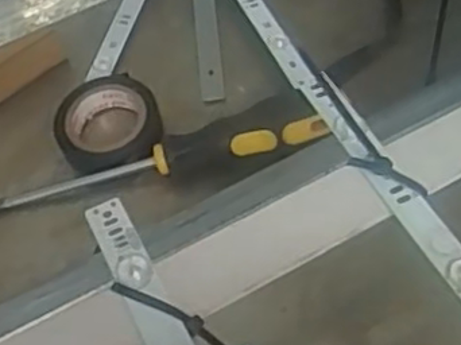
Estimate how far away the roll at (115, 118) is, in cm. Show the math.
Opposite edges: (54, 137), (159, 109)
True size ≈ 6.3 cm
Apparent size = √((159 − 54)² + (137 − 109)²) = 109 px
Focal length ≈ 810 px
Distance from the camera = focal length × true size ÷ apparent size = 810 × 6.3 ÷ 109 = 46.8 cm
